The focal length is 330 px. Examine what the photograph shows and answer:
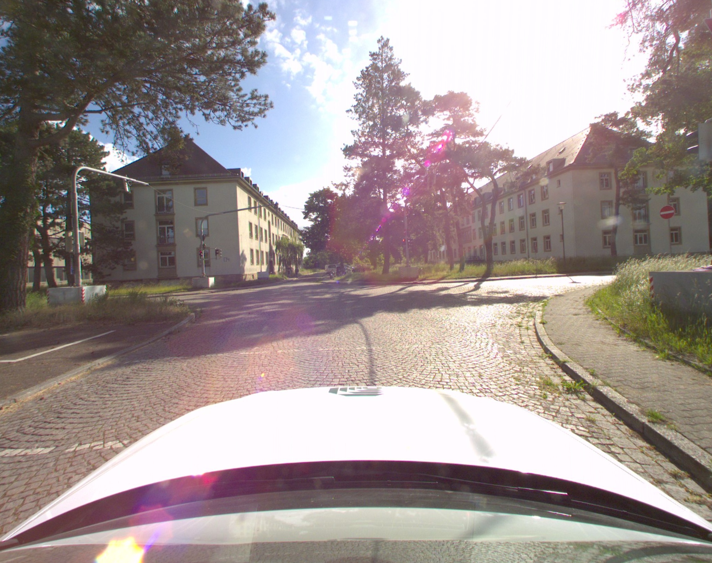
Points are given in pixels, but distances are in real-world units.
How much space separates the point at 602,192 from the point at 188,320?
4691 centimetres

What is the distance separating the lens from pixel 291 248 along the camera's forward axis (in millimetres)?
55959

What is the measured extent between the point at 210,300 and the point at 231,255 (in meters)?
21.4

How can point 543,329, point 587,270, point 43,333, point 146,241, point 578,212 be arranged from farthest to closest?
point 578,212 → point 146,241 → point 587,270 → point 43,333 → point 543,329

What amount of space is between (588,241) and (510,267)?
797 inches

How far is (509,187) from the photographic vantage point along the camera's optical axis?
24.6 metres

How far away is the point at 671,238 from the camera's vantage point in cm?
3991

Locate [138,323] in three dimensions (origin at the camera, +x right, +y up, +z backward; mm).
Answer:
(-6318, -1194, -9382)

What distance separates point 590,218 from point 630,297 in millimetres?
40802

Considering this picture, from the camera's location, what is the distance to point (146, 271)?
36.7 meters

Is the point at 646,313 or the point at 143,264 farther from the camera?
the point at 143,264

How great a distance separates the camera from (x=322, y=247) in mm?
47535

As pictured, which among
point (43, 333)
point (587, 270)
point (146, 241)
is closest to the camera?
point (43, 333)

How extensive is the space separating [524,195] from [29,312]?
54810mm

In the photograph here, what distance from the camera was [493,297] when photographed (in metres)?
13.4

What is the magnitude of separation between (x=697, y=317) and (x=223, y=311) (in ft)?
40.9

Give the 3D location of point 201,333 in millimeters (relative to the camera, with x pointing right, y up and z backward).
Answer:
(-3878, -1262, -8126)

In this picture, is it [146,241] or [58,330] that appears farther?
[146,241]

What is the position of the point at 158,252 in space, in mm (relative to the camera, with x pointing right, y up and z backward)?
(-22752, 3337, -36749)

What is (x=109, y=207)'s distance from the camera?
100 feet

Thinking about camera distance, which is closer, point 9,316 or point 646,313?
point 646,313

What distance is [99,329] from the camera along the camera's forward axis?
874 centimetres

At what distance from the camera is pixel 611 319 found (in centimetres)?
676
